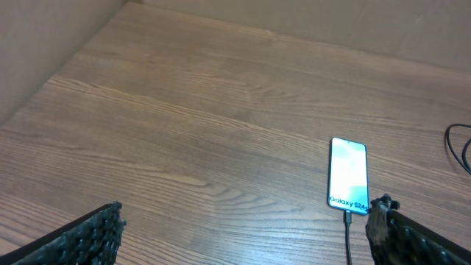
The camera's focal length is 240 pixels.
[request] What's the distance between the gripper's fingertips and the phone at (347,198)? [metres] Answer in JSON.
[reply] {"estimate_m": 0.428}
